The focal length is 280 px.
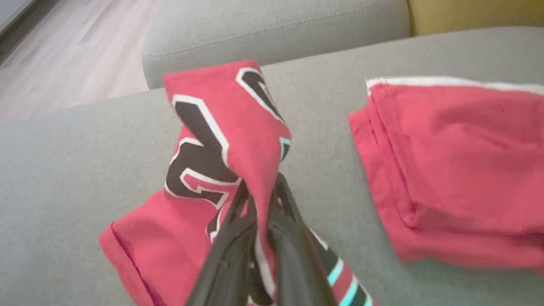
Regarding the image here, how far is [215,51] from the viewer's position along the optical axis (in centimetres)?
54.4

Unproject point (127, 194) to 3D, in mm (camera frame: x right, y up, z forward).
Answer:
(-159, -46, 293)

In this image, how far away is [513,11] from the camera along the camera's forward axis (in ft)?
1.262

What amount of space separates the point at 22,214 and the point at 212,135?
1.261 feet

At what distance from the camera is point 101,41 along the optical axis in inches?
59.89

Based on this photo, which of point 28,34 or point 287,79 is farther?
point 28,34

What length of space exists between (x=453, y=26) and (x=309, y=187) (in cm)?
37.9

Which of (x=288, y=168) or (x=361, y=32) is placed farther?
(x=361, y=32)

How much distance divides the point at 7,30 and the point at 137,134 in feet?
9.999

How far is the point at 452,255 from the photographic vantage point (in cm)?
17.3

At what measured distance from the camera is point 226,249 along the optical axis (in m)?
0.069

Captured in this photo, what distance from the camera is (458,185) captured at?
0.609 feet

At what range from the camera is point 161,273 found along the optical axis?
17.6cm

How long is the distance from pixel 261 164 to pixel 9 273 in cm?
36.9

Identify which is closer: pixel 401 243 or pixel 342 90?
pixel 401 243

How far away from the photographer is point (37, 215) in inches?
12.35

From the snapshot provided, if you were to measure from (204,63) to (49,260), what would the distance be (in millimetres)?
424

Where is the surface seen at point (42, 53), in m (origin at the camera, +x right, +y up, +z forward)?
(-1.489, 0.651, 1.688)

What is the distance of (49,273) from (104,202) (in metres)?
0.086

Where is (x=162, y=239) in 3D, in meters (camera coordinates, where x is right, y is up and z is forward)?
(-0.075, -0.060, 0.184)

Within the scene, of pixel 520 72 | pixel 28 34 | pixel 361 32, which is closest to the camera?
pixel 520 72

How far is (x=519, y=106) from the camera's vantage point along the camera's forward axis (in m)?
0.214

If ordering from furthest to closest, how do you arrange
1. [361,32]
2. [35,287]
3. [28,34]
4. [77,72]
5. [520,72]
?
[28,34], [77,72], [361,32], [520,72], [35,287]
